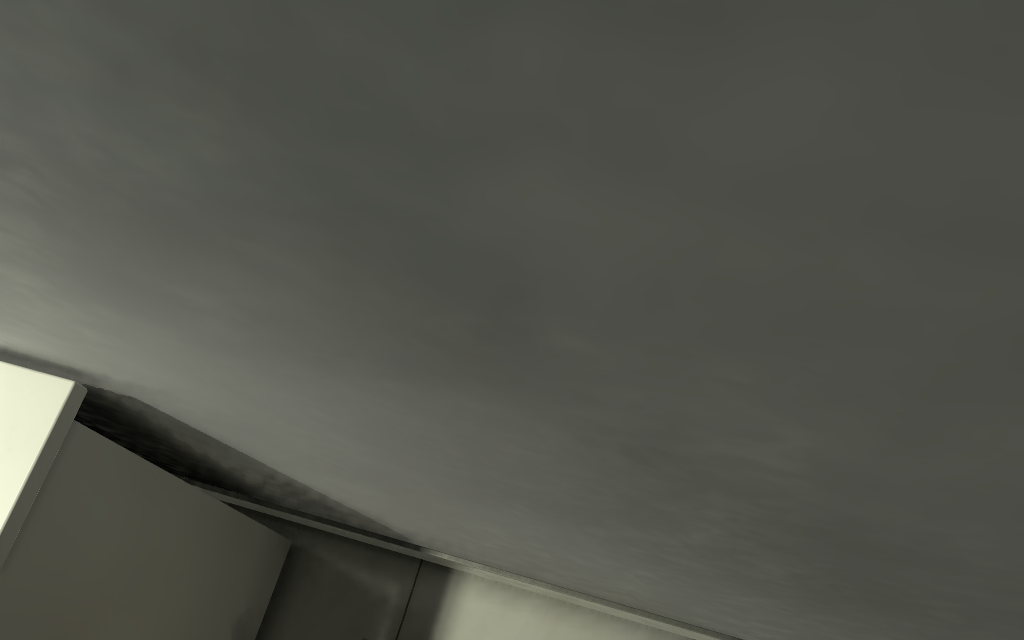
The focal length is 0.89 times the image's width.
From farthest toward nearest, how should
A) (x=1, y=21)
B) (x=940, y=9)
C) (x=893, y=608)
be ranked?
(x=893, y=608) → (x=1, y=21) → (x=940, y=9)

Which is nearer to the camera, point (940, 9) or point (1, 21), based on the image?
point (940, 9)

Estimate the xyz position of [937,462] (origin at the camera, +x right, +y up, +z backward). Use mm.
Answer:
(205, -69, -443)

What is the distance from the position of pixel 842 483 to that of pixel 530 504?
0.375 metres

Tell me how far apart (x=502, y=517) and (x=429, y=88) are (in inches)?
28.61

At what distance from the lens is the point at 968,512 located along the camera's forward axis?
0.498 m

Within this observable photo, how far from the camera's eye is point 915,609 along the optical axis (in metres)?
0.772

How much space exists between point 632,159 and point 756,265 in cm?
6.8

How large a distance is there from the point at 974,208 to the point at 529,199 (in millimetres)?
140

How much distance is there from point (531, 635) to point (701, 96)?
130.8 centimetres

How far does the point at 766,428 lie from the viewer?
46.9 centimetres

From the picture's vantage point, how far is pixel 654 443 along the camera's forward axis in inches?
21.67

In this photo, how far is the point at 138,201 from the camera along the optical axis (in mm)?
433

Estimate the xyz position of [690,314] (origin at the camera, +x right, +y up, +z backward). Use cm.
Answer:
(7.2, 0.2, -37.1)

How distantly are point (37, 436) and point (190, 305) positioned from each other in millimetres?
390

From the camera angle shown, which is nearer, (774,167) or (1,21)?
(774,167)

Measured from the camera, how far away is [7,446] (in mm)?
850

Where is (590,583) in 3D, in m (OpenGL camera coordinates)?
(0.105, -0.353, -1.230)

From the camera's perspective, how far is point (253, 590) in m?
1.395

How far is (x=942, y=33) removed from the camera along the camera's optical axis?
20.2 cm

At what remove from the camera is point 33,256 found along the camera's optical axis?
22.44 inches

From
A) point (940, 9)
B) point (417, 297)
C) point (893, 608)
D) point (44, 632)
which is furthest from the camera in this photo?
point (44, 632)

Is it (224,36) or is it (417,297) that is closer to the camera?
(224,36)
